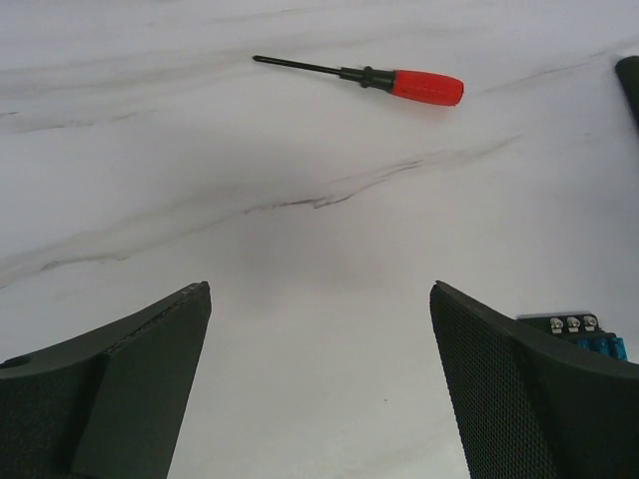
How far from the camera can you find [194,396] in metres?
0.236

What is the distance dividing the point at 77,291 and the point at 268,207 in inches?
5.13

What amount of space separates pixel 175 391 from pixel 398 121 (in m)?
0.264

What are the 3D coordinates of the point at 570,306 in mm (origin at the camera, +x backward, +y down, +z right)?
(-303, 51, 197)

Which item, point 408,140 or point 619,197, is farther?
point 619,197

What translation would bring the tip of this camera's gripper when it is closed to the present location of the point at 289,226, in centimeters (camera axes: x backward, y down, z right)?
(-12.4, -2.9, -1.5)

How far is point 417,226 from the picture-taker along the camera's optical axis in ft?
0.962

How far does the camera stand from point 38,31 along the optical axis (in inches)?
10.72

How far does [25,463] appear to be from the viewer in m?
0.065

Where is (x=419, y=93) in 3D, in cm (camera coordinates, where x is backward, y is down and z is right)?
(-30.7, -11.7, 7.9)

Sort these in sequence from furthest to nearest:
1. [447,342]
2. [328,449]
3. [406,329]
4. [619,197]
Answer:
[619,197] > [406,329] > [328,449] > [447,342]

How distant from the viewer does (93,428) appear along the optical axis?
3.05 inches

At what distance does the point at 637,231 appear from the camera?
334 mm

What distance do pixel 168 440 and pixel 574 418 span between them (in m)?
0.103

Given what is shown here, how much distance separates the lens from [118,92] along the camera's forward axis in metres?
0.273

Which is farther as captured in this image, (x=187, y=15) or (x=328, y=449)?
(x=187, y=15)

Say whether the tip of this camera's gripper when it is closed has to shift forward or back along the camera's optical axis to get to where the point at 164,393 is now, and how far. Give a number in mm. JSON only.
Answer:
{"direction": "back", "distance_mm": 40}

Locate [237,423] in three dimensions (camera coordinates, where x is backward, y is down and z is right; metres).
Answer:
(-0.237, 0.111, -0.050)

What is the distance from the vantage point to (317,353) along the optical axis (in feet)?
0.840

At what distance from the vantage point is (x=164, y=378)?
0.110 meters

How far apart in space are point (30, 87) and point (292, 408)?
27.6 cm

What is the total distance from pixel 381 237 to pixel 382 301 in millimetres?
47

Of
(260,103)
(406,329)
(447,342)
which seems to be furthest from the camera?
(260,103)

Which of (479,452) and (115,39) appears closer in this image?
(479,452)

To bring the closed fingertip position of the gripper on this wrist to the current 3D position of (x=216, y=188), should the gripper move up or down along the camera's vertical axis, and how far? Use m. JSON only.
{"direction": "up", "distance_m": 0.055}

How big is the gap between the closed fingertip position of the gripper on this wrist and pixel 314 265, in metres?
0.120

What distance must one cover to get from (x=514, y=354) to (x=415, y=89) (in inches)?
10.46
